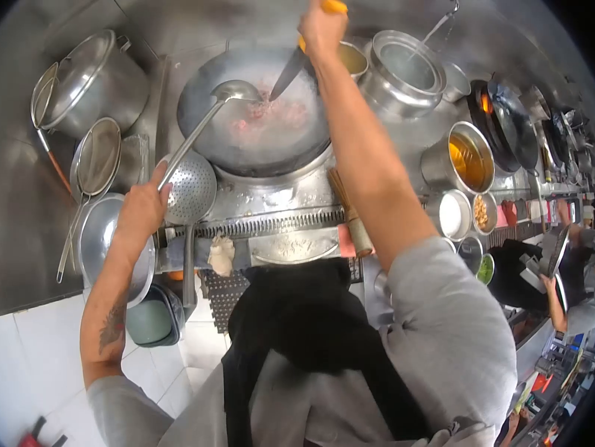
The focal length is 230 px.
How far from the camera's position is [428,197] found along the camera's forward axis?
0.756 meters

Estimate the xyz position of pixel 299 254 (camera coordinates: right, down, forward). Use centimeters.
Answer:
(0.7, 8.2, 61.2)

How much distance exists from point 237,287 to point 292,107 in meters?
1.167

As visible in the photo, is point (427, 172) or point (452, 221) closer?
point (452, 221)

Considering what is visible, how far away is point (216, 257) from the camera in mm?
579

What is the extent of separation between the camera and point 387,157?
0.274m

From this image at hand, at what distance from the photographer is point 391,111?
0.787m

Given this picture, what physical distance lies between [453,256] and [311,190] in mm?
568

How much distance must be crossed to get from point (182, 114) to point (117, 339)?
20.97 inches

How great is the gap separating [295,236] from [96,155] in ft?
2.323

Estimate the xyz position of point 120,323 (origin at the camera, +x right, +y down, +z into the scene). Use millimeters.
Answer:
(-262, 148, 239)

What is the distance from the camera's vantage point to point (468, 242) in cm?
69.3

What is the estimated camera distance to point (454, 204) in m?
0.596

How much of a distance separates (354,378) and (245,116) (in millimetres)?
620

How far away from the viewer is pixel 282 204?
72.9 centimetres

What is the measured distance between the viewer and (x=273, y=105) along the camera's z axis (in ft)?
1.800

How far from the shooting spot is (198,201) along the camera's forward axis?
0.666 metres

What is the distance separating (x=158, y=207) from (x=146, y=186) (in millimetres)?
42

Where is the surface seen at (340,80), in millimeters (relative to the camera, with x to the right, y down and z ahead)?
(65, -201, 273)
